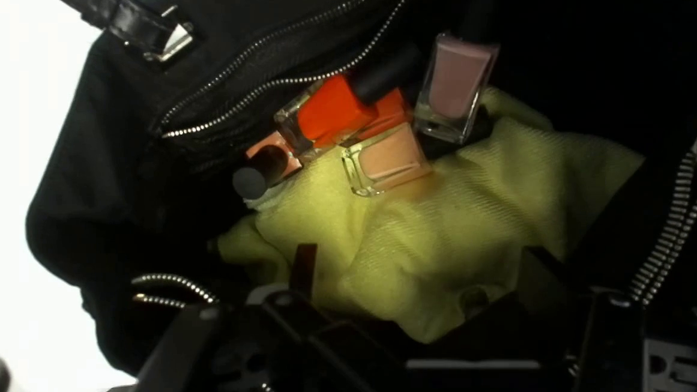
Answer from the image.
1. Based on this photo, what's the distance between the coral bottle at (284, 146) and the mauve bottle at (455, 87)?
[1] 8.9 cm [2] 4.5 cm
[1]
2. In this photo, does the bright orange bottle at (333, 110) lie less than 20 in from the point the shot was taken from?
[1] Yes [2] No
[1]
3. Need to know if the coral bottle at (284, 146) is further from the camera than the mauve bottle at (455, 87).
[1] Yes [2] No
[1]
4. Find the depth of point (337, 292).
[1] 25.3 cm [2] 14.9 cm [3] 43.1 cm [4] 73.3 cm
[1]
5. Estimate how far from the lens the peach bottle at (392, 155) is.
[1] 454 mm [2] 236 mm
[2]
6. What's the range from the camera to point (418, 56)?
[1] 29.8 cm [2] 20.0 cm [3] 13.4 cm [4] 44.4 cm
[2]
